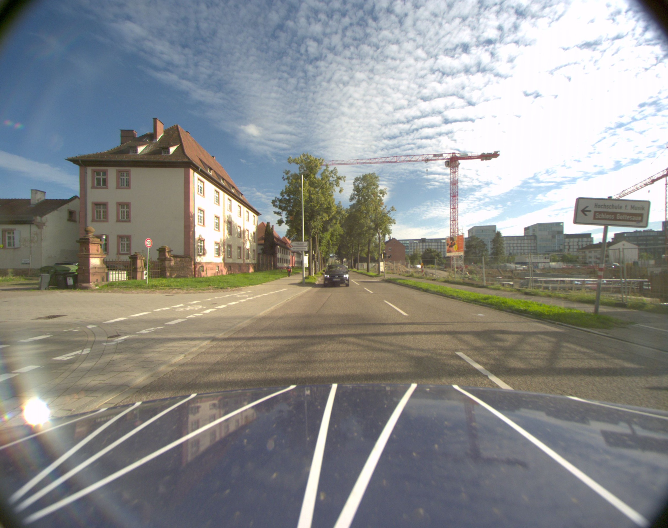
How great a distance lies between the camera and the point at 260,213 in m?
45.9

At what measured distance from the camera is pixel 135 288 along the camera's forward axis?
569 inches

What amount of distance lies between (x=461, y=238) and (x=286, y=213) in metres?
17.1

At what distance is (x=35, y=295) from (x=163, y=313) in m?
10.8

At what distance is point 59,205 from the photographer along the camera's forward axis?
25723 mm

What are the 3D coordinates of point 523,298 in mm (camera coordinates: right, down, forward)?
(8746, 1503, 10921)

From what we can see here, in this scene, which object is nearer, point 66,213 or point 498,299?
point 498,299

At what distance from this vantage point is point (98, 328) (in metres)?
6.21

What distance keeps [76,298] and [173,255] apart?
10311 mm

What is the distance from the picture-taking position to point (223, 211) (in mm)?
30964

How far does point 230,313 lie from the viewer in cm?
781

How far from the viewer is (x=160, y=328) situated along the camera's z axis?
6109 mm

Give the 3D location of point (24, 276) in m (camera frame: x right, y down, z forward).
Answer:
(-30.69, 0.99, 23.19)

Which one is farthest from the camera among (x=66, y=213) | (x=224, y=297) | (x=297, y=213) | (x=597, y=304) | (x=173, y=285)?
(x=66, y=213)

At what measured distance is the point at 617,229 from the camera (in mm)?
6130

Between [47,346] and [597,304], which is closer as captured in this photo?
[47,346]

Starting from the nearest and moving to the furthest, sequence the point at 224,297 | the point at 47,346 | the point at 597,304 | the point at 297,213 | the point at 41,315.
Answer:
the point at 47,346 < the point at 41,315 < the point at 597,304 < the point at 224,297 < the point at 297,213

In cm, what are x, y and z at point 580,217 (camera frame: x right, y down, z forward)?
(646, -129, 618)

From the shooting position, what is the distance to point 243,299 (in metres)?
10.6

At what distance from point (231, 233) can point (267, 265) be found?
21.2 m

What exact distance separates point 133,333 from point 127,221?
24872 mm

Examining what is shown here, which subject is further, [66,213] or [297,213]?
[66,213]

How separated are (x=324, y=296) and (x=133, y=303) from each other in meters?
8.23
